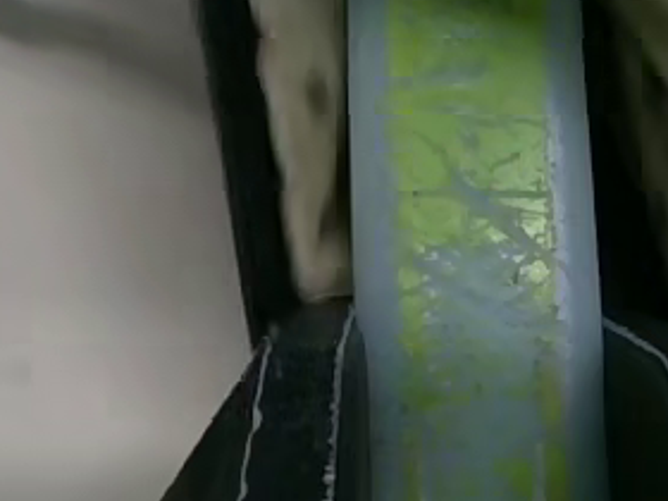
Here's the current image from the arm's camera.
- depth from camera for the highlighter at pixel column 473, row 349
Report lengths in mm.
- Approximately 88 mm.
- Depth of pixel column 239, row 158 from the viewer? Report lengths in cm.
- 10.3 cm or so.
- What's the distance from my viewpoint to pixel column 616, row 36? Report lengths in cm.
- 9.8 cm.
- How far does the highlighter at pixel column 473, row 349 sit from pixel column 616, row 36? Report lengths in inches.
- I'd say 1.5 in.
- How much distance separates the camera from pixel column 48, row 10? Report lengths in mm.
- Maybe 136 mm.
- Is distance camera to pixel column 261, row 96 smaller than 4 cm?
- Nope
